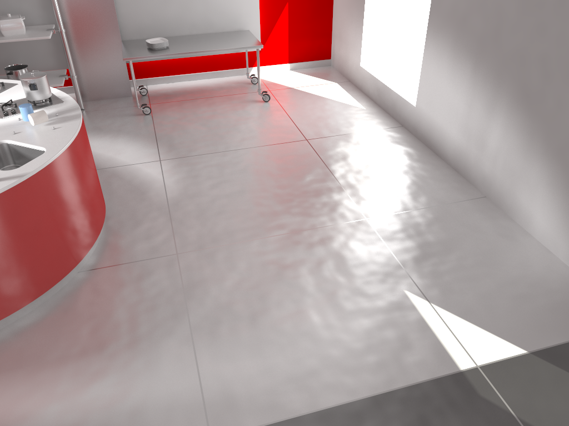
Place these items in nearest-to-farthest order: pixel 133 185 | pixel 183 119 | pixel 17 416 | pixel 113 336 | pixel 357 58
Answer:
pixel 17 416 → pixel 113 336 → pixel 133 185 → pixel 183 119 → pixel 357 58

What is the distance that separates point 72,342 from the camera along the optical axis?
292 centimetres

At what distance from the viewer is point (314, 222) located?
3.90m

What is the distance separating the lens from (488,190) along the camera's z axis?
4151 mm

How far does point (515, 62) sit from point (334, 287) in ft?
6.95

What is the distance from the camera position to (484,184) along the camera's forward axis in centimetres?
419

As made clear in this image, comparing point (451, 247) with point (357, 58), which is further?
point (357, 58)

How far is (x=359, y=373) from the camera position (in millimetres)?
2722

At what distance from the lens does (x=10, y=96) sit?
12.5 ft

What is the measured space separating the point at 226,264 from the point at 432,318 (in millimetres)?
1431

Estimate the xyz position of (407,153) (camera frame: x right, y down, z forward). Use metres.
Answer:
(1.20, -0.58, 4.85)

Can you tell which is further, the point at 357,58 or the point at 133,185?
the point at 357,58

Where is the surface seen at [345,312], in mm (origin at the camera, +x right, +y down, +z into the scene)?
(386, 627, 3100)

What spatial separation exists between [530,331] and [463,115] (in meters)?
2.07

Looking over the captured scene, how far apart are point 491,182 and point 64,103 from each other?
3.44 m

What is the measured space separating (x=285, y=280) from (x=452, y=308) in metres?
1.09

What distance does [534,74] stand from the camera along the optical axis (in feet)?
11.3

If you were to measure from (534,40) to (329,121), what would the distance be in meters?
2.45

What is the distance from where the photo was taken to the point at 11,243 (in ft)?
9.31

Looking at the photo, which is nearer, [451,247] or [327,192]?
[451,247]

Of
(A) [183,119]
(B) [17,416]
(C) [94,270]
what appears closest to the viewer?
(B) [17,416]

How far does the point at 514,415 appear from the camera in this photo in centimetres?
250

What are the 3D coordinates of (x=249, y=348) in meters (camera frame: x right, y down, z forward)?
(-0.20, 0.79, 2.87)
